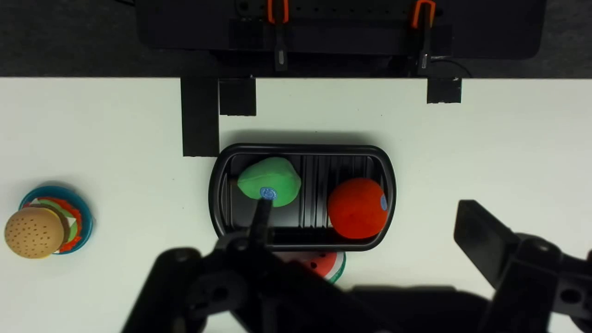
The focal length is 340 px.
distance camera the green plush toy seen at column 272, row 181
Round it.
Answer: Close to 42 cm.
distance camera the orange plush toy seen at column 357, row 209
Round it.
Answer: Close to 42 cm.
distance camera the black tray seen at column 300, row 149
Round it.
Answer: Close to 45 cm.
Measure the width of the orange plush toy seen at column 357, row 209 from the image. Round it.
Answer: About 8 cm.
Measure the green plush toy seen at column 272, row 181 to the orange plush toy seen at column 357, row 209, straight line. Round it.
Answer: Around 11 cm.
